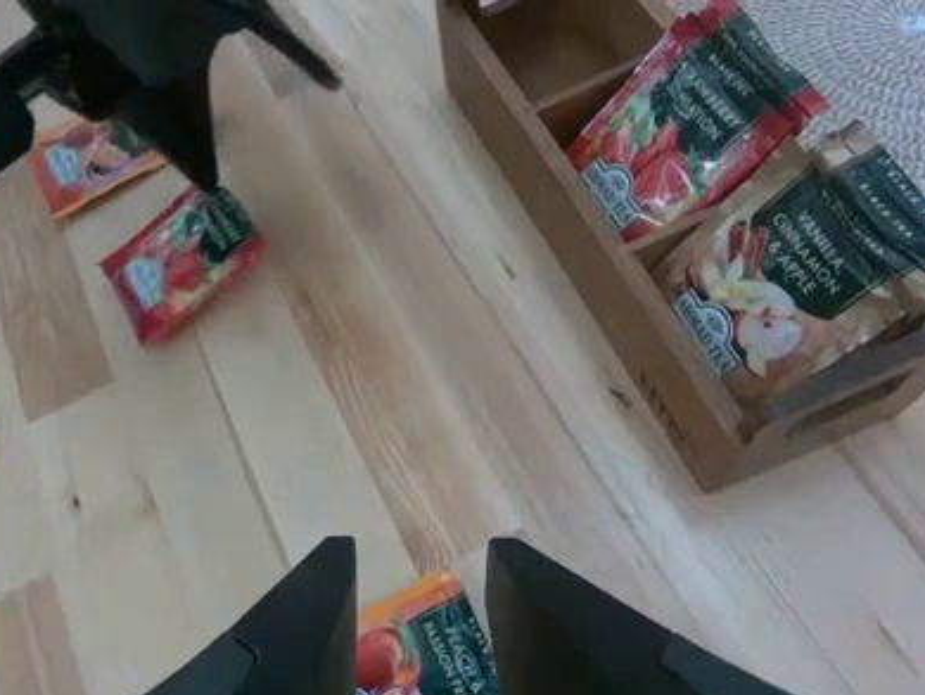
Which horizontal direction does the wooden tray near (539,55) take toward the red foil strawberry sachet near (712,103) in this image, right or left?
right
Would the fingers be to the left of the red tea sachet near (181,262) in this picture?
No
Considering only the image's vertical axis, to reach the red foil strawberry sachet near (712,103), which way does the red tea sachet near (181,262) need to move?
up
